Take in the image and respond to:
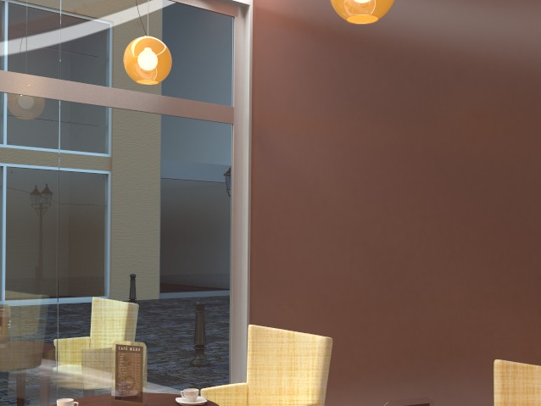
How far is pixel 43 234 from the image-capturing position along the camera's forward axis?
5232mm

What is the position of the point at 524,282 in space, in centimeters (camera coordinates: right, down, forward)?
(145, 46, 427)

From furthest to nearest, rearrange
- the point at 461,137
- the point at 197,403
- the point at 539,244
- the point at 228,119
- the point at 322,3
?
the point at 228,119
the point at 322,3
the point at 461,137
the point at 539,244
the point at 197,403

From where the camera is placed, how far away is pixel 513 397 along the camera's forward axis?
3.16 meters

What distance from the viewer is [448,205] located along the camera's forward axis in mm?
4755

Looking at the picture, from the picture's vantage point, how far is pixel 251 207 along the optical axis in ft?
20.8

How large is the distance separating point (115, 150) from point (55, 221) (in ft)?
2.35

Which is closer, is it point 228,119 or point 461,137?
point 461,137

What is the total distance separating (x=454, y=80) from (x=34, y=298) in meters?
3.16

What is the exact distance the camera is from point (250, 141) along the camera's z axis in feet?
20.9

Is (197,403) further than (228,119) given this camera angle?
No

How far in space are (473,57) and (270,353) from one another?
2.19m

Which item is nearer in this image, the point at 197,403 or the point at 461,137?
the point at 197,403

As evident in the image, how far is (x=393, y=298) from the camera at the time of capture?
5.09 meters

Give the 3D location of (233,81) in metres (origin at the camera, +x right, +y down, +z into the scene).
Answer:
(-0.31, -1.01, 6.37)

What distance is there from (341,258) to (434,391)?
47.4 inches

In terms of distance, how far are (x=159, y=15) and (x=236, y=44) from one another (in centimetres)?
75

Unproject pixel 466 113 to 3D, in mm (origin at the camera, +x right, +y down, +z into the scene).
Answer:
(1212, -553, 4677)

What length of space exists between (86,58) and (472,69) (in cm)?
271

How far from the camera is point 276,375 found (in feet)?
14.4

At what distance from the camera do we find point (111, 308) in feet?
18.2

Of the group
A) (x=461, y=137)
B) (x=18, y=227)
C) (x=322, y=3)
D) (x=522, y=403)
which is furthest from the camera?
(x=322, y=3)

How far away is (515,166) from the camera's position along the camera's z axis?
14.3ft
